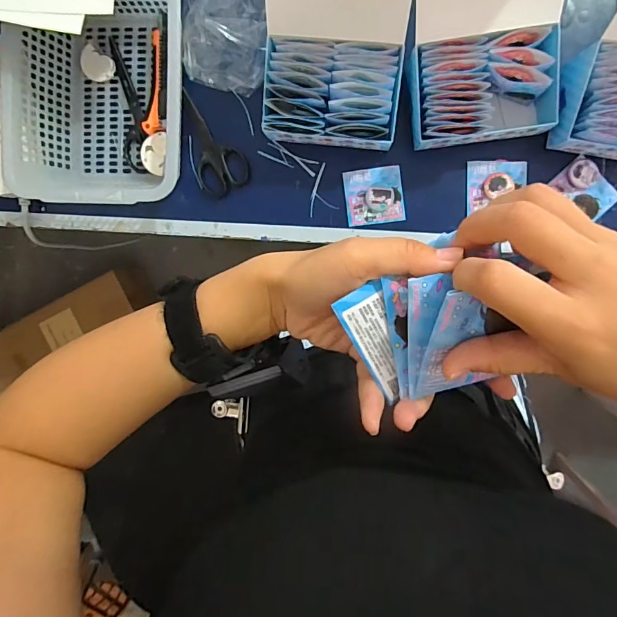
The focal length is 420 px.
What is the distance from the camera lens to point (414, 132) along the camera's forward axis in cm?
46.8

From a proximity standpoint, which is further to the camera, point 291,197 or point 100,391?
point 291,197

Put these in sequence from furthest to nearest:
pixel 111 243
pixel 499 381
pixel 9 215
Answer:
pixel 111 243 > pixel 9 215 > pixel 499 381

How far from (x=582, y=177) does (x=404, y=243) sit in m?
0.397

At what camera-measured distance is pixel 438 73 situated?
405mm

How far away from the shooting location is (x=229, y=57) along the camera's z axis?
1.547 feet

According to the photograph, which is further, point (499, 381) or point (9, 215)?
point (9, 215)

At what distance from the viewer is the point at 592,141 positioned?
405 mm

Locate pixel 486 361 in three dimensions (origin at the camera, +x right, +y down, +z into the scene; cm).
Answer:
(8.2, 2.3, 19.6)

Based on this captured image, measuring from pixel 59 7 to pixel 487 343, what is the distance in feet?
1.598

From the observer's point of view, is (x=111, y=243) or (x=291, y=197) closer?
(x=291, y=197)

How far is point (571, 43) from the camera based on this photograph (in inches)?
17.45

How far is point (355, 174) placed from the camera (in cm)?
48.7

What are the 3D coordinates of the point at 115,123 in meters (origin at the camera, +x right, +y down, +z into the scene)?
(-0.243, -0.236, 0.504)

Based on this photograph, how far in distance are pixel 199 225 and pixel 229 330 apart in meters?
0.308

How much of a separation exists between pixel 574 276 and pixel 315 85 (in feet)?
1.203

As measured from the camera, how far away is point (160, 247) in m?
1.299

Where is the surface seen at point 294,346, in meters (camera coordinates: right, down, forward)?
(-0.009, 0.023, 0.288)

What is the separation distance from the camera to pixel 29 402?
244 mm

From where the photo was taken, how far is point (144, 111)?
0.494 meters

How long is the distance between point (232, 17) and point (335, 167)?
0.223m

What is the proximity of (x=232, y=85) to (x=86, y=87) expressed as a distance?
0.192 metres

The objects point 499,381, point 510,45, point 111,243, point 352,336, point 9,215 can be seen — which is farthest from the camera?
point 111,243
